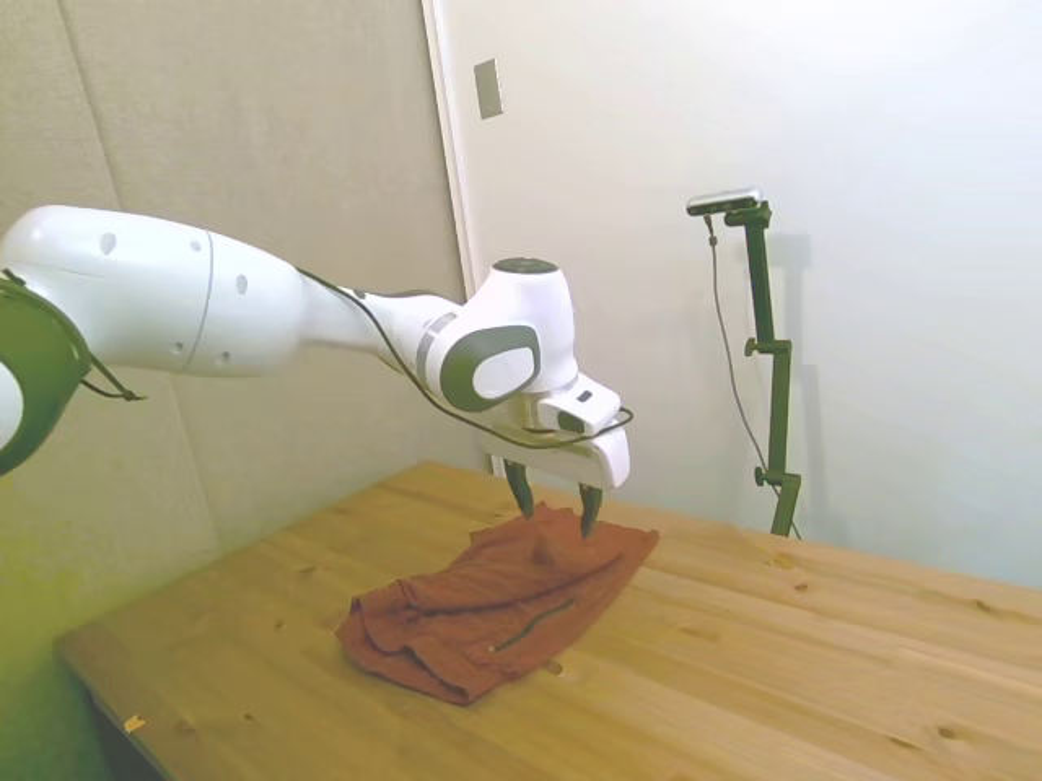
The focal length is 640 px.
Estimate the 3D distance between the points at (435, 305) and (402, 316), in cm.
3.6
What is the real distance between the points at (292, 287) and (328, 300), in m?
0.124
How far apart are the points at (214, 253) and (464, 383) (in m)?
0.237
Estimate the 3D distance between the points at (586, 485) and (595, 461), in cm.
4.9
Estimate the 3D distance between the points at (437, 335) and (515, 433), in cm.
19.6
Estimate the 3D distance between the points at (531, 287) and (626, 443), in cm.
20.6
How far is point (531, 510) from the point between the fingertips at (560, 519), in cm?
4.1
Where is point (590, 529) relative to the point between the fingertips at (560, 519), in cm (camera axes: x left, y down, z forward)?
-3.3, 0.4, -3.8
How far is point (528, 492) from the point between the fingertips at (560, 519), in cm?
5.5
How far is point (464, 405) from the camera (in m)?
0.613
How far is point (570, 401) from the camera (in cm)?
67.9
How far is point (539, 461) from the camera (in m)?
0.757
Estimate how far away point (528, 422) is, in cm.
69.9
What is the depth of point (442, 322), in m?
0.620
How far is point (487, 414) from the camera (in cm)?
77.3
